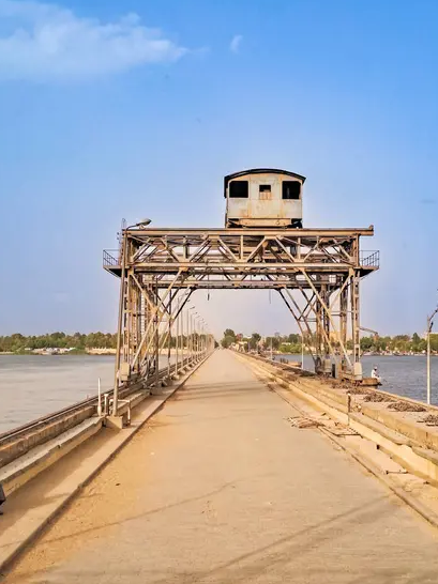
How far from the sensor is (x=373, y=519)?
8.77 metres

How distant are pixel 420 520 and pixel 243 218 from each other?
75.9 ft

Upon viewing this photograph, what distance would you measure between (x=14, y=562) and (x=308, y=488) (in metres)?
5.32

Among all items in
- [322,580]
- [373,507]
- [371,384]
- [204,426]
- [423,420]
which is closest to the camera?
[322,580]

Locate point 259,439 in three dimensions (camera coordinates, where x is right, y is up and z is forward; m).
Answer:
(1.04, -3.77, 16.61)

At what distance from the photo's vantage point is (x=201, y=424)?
20.1m

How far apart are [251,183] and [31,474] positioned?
21982mm

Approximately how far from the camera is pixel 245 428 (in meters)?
18.8

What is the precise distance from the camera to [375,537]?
792cm

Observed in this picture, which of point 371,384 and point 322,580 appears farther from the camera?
point 371,384

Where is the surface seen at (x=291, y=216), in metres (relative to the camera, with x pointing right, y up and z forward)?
(3.44, 3.57, 30.67)

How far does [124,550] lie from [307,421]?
490 inches

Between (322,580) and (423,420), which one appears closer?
(322,580)

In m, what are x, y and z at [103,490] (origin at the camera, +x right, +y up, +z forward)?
(-1.91, -3.29, 10.75)

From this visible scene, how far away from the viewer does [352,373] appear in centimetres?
2801

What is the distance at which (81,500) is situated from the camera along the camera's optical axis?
1000cm

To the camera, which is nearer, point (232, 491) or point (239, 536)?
point (239, 536)

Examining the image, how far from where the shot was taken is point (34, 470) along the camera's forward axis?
1136 centimetres

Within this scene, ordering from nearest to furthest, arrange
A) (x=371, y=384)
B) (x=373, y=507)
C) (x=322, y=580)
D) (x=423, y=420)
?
1. (x=322, y=580)
2. (x=373, y=507)
3. (x=423, y=420)
4. (x=371, y=384)

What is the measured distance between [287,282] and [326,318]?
177 inches

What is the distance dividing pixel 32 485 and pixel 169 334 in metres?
24.8

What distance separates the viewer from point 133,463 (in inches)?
525

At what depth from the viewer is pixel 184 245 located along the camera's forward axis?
91.7ft
